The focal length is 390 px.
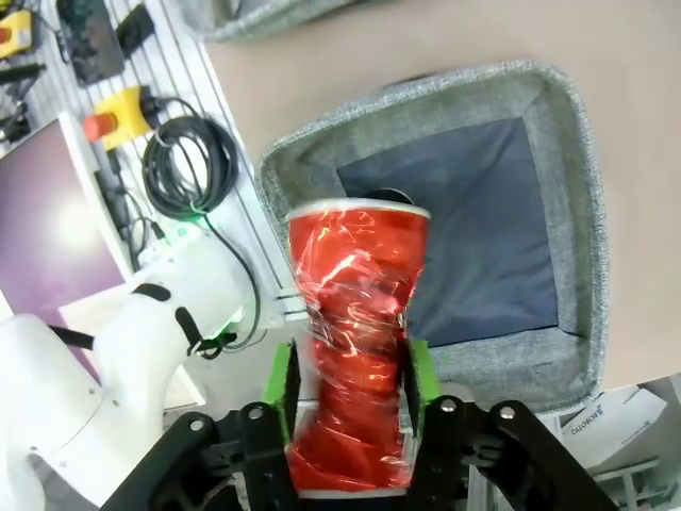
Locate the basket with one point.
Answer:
(587, 245)

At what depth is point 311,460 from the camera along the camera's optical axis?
0.117 m

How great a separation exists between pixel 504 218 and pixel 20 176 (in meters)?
0.761

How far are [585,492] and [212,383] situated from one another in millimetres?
804

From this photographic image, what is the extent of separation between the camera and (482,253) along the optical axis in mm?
323

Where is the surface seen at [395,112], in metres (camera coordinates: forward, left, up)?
(0.279, -0.041, 0.114)

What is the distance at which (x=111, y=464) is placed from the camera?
302 mm

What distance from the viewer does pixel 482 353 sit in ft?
1.184

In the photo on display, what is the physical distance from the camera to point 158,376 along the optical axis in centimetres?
39.3

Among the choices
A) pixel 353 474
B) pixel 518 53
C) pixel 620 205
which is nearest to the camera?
pixel 353 474

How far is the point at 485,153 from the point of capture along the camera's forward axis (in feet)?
0.923

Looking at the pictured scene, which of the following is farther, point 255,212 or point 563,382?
point 255,212

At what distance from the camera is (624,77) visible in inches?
8.72

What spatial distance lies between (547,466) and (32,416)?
14.82 inches

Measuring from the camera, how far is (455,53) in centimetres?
25.6

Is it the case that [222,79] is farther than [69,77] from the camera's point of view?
No

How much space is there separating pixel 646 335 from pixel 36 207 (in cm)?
92.7

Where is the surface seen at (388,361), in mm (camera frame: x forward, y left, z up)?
(130, -16, -34)

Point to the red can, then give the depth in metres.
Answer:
[351, 352], 0.128 metres
